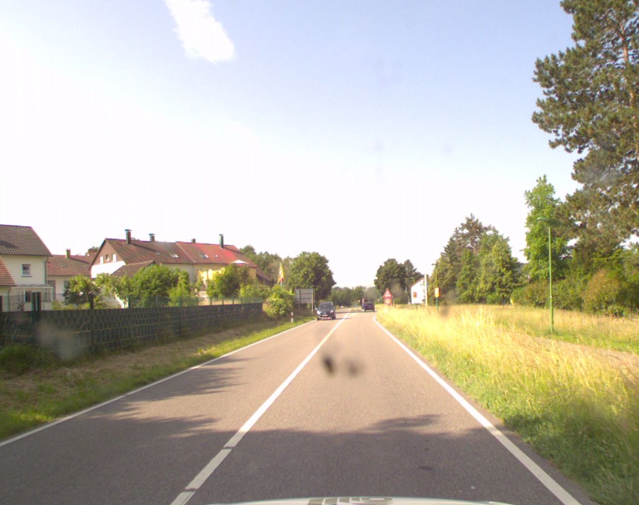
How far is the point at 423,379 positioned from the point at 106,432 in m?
5.95

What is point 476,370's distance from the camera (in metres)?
9.45

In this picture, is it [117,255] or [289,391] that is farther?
[117,255]

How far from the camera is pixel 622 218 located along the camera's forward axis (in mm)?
23780

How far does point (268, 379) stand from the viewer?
10.8 meters

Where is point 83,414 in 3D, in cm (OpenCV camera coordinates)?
(-371, 255, 823)

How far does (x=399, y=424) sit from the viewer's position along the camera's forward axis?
21.0 ft

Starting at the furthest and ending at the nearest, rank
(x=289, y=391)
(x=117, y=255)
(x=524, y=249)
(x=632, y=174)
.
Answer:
(x=524, y=249) > (x=117, y=255) > (x=632, y=174) > (x=289, y=391)

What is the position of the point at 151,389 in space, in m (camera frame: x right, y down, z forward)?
(-3.36, 2.77, 10.53)

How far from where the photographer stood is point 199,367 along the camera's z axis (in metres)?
14.1

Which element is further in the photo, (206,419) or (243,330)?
(243,330)

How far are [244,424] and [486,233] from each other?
77.4 meters

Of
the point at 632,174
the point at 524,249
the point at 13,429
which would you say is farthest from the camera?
the point at 524,249

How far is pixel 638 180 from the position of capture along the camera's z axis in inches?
950

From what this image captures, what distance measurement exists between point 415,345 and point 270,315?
2611 cm

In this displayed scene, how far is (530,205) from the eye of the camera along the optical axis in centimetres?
7188

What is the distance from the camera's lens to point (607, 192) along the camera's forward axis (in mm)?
26605

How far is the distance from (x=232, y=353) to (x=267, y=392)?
32.3 ft

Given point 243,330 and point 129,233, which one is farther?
point 129,233

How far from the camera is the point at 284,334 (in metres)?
28.6

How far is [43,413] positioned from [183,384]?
3.08m

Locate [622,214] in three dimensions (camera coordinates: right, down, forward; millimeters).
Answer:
(14214, -1708, 23932)

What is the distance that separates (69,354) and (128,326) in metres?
4.31
